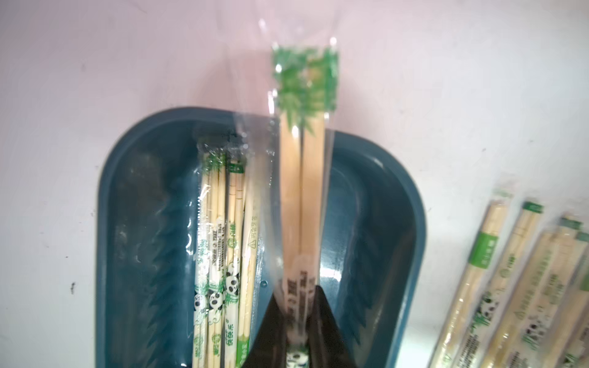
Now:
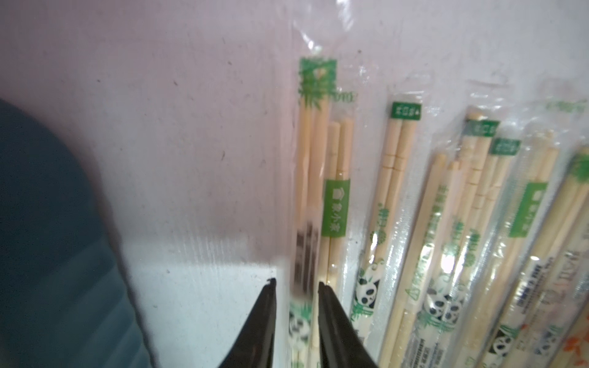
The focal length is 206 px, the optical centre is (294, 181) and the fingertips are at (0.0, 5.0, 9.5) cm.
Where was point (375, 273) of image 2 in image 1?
[498, 297]
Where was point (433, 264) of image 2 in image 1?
[536, 298]
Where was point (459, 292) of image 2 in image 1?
[546, 321]
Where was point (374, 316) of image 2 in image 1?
[490, 327]
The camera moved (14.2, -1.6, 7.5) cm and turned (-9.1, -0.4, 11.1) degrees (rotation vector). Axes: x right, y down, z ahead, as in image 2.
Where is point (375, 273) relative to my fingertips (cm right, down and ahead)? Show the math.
In image 1: (498, 297)
Lens distortion: small
Corrected for the turn = (498, 297) rotated by (9.1, 0.4, -11.1) degrees = (504, 220)
Disparity in x = 504 - 375 = 129 px
Pixels from centre = 504 - 294 = 210 px
Depth = (focal length * move right - pixels from centre * move ahead) / disparity = (206 * 14.2 - 210 * 7.5) / 129 = (2925.2 - 1575) / 129 = 1350.2 / 129 = 10.5 cm
Right of the camera: about 4.1 cm
Down from the camera: about 4.4 cm
Offset = (right, down, depth) - fingertips = (4.1, 4.4, 10.5) - (0.0, 5.0, 9.5) = (4.1, -0.6, 1.0) cm
Is that point where the fingertips would close? maybe
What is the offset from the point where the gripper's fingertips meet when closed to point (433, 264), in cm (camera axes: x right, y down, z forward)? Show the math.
In image 1: (536, 298)
Lens distortion: small
Corrected for the turn = (536, 298) rotated by (9.1, 0.4, -11.1) degrees = (540, 214)
Disparity in x = 540 - 433 = 107 px
Pixels from centre = 540 - 294 = 246 px
Depth = (focal length * move right - pixels from centre * move ahead) / disparity = (206 * 14.2 - 246 * 7.5) / 107 = (2925.2 - 1845) / 107 = 1080.2 / 107 = 10.1 cm
Right of the camera: about 6.8 cm
Down from the camera: about 3.8 cm
Offset = (right, down, depth) - fingertips = (6.8, 3.8, 10.1) - (0.0, 5.0, 9.5) = (6.8, -1.2, 0.6) cm
Is that point where the fingertips would close? no
